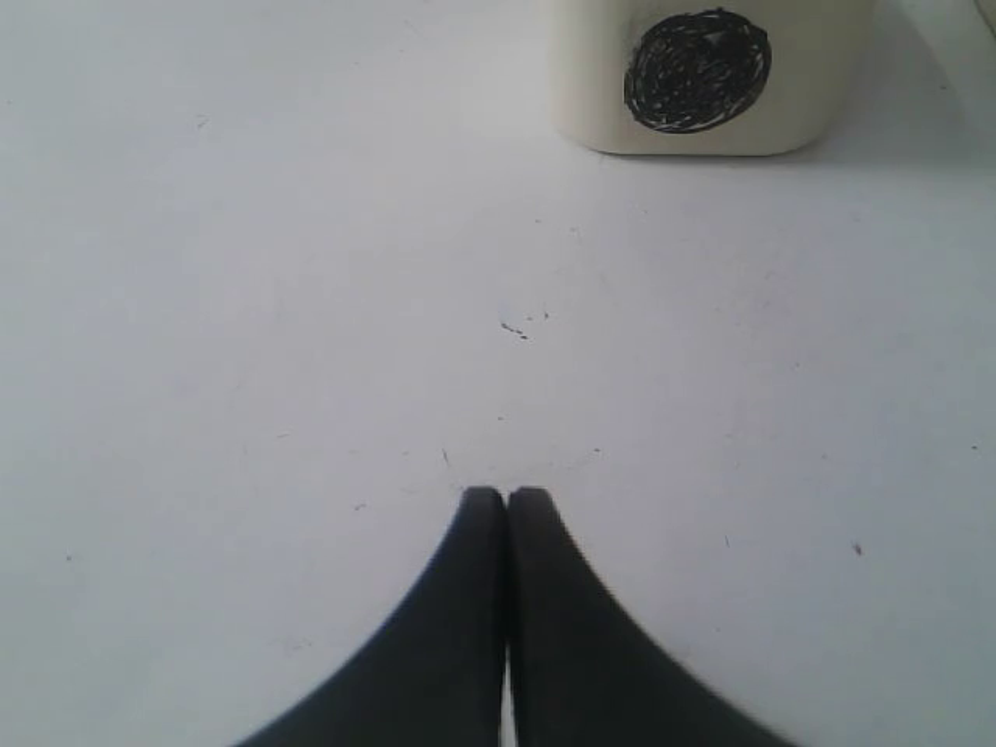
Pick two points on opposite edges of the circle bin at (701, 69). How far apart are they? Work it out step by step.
Actual size ≈ 14.3 cm
Edge pixels: (551, 77), (850, 77)
Apparent size = 850 − 551 = 299 px
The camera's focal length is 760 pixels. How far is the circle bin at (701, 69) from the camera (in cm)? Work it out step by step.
Distance from the camera = focal length × actual size ÷ apparent size = 760 × 14.3 ÷ 299 = 36.3 cm
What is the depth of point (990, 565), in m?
0.243
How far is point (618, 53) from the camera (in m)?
0.358
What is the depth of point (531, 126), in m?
0.430
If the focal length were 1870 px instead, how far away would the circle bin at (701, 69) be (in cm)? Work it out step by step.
Distance from the camera = focal length × actual size ÷ apparent size = 1870 × 14.3 ÷ 299 = 89.4 cm
